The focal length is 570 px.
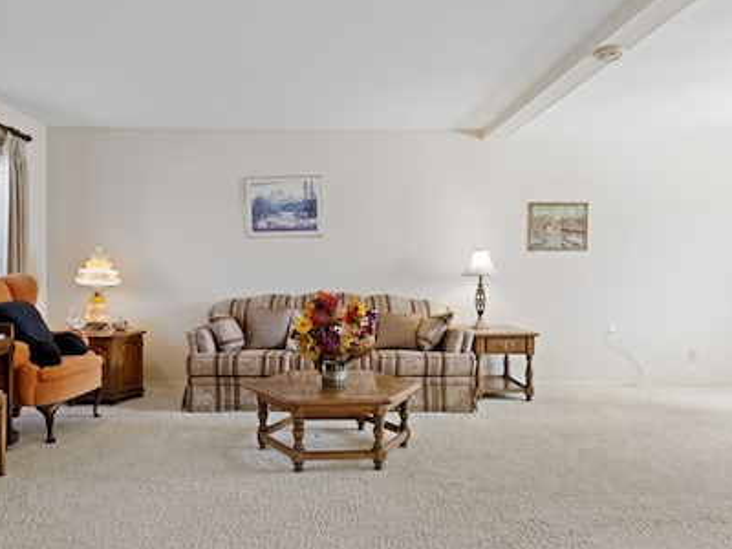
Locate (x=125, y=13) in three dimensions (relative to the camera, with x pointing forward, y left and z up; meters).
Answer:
(3.07, 1.34, 1.45)

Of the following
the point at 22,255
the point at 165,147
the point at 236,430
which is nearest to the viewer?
the point at 236,430

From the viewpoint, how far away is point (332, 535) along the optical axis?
2352mm

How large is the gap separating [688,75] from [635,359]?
9.22 feet

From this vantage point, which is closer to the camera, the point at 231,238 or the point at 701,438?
the point at 701,438

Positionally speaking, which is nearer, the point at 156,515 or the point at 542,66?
the point at 156,515

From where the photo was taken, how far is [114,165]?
5.49 meters

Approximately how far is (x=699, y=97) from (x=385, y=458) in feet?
12.6

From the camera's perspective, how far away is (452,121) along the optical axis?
546cm

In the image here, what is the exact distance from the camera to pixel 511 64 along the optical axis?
3999 mm

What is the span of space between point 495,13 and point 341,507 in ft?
8.91

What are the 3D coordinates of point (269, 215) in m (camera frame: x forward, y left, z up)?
(5.60, 0.97, 0.59)

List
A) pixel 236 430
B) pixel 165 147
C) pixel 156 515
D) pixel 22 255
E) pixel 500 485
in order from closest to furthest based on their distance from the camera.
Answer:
1. pixel 156 515
2. pixel 500 485
3. pixel 236 430
4. pixel 22 255
5. pixel 165 147

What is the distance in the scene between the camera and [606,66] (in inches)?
154

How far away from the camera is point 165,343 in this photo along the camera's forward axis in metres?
5.51

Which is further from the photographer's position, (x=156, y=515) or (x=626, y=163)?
(x=626, y=163)

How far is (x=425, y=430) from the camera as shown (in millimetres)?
4016

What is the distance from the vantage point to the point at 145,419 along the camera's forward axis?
417 centimetres

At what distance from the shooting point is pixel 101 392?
4.51 metres

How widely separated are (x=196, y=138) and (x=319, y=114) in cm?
134

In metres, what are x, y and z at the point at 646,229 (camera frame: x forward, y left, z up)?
(5.87, -2.80, 0.45)

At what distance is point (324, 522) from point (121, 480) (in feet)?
3.97

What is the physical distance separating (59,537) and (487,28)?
3402 millimetres
